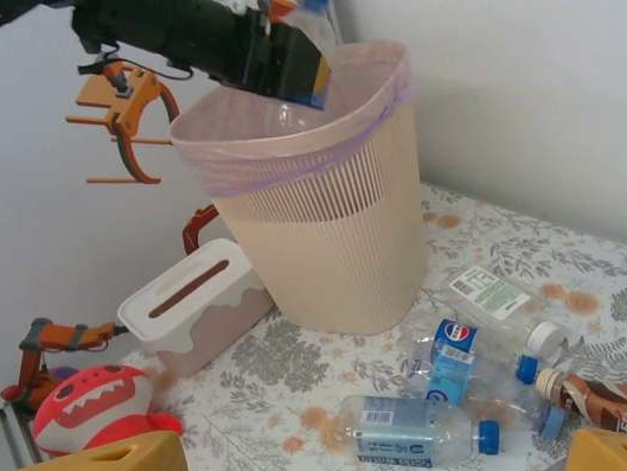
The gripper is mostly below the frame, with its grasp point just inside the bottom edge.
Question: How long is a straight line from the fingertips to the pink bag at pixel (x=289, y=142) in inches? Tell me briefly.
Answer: approx 14.3 inches

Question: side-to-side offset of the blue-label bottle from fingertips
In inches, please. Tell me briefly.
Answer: About 1.5 inches right.

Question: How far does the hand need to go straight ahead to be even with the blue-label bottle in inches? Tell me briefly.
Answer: About 10.8 inches, forward only.

